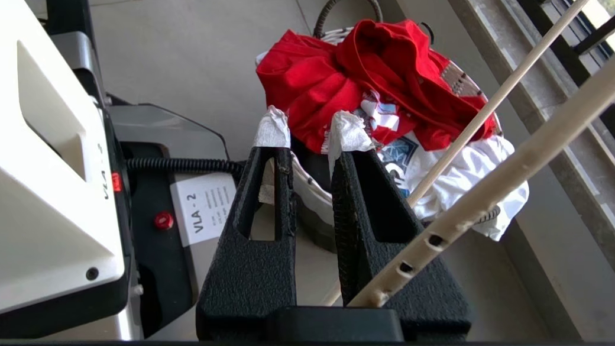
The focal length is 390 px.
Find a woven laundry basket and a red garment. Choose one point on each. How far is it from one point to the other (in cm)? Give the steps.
Woven laundry basket: pixel (311, 162), depth ~ 58.6 cm
Red garment: pixel (316, 75), depth ~ 57.9 cm
Difference across the image ~ 13.0 cm
Depth difference = 58.6 - 57.9 = 0.7 cm
Total distance = sqrt(difference across the image**2 + depth difference**2) = sqrt(13.0**2 + 0.7**2) = 13.0 cm
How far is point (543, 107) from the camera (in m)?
0.725
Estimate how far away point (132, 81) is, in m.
0.989
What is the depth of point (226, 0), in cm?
113.5
